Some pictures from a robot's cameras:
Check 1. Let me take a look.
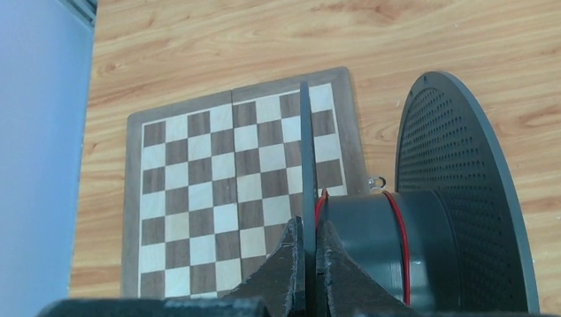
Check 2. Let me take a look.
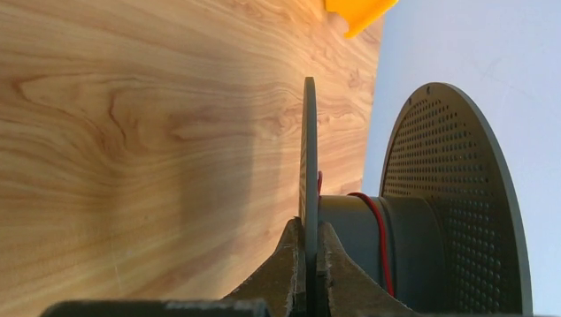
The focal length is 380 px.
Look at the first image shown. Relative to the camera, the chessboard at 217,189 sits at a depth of 44.0 centimeters.
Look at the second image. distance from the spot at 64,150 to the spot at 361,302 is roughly 14.1 centimeters
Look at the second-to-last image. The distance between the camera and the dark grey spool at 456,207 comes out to 15.7 centimeters.
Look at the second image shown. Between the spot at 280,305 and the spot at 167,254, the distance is 17.6 centimeters.
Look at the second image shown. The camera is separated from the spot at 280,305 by 7.1 centimeters.
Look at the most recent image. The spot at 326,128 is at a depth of 47.7 centimeters.
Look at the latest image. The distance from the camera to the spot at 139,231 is 20.8 centimeters.
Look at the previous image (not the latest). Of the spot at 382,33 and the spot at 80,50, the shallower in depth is the spot at 382,33.
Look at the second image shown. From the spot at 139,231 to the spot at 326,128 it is 31.0 centimeters.
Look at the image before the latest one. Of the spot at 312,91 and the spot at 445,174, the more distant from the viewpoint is the spot at 312,91.
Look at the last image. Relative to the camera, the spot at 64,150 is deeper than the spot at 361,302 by 9.0 centimeters.
